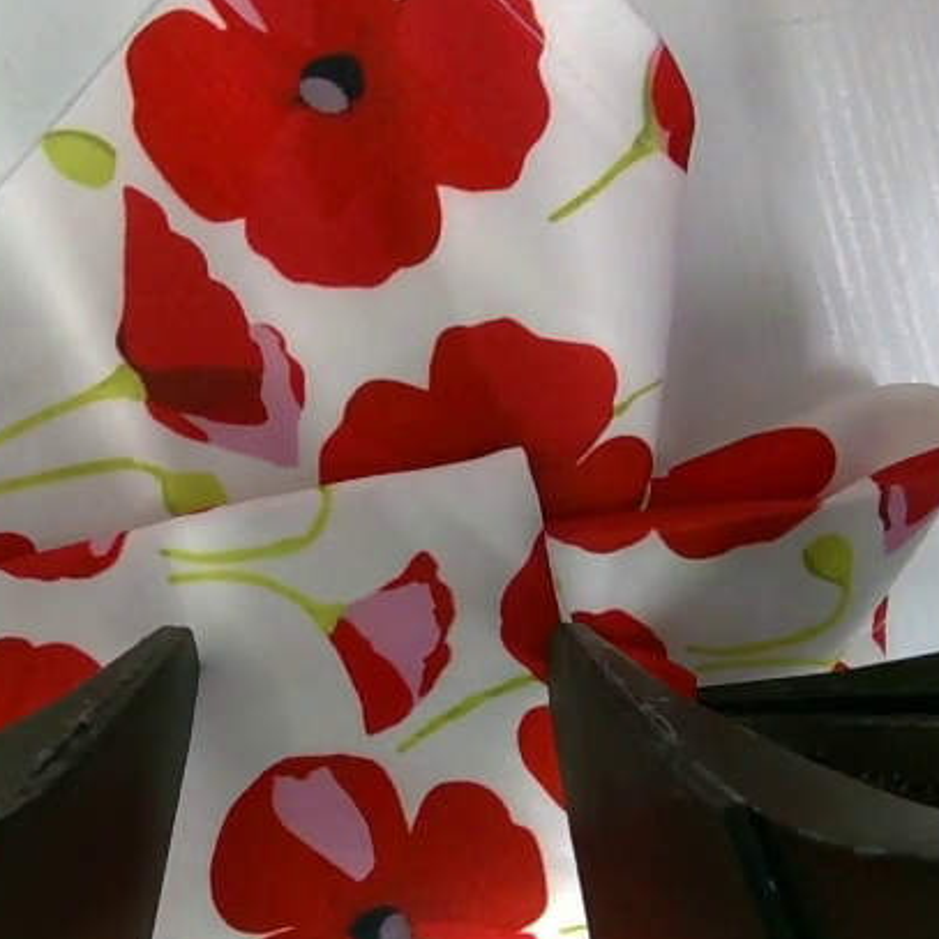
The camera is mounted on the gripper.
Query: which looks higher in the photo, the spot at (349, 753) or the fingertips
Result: The fingertips.
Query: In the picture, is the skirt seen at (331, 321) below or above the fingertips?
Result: Above.
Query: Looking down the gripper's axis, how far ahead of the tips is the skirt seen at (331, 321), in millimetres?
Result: About 39 millimeters.
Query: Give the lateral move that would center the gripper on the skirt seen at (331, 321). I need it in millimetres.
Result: Left 6 millimeters.
